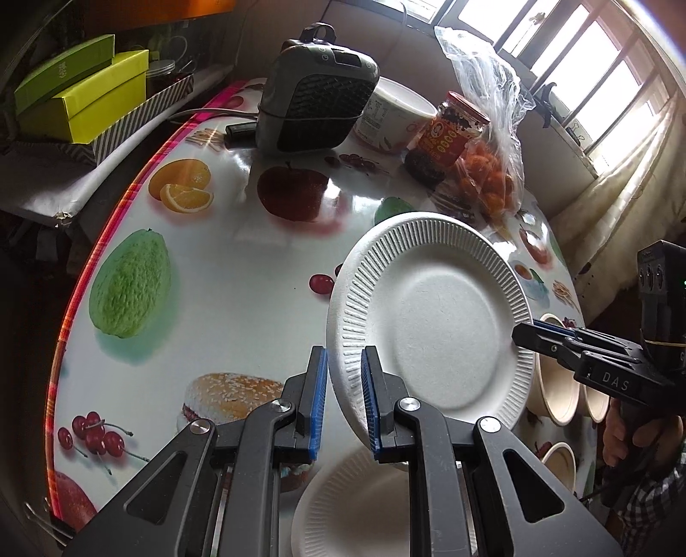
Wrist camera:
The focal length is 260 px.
What's the distance between the point at (x=211, y=245) and the point at (x=115, y=275), in mm?

88 mm

From the camera's point of view, is the point at (x=169, y=359) or the point at (x=546, y=311) farther away?

the point at (x=546, y=311)

Please tell me the depth of the point at (x=356, y=397) as seen from the camera. (in mm)

123 mm

Q: distance between the point at (x=356, y=397) and the point at (x=546, y=311), in mm?

379 mm

The point at (x=211, y=245) and the point at (x=465, y=467): which one is nearer to the camera?

the point at (x=465, y=467)

Is the point at (x=329, y=139) more in the foreground than the point at (x=115, y=275)?

no

